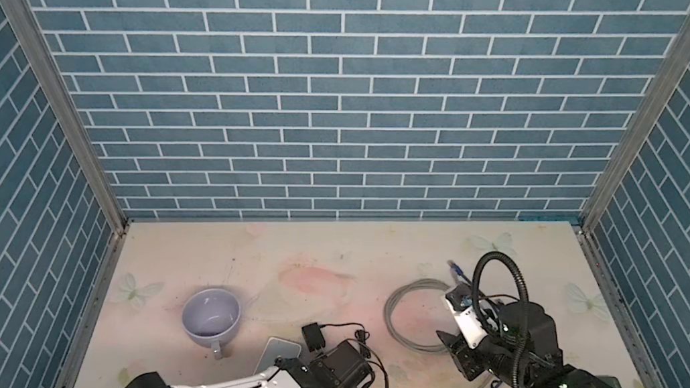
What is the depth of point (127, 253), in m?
1.188
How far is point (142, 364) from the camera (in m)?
0.987
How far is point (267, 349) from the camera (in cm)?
98.6
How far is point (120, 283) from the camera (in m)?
1.119
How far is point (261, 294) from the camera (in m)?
1.102
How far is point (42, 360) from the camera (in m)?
0.960
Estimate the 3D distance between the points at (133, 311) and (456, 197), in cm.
80.5
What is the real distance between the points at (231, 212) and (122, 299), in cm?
34.3
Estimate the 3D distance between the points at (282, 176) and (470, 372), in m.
0.658
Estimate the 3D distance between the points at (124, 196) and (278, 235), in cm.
39.5
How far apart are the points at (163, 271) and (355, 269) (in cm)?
44.3
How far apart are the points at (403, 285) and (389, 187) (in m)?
0.253
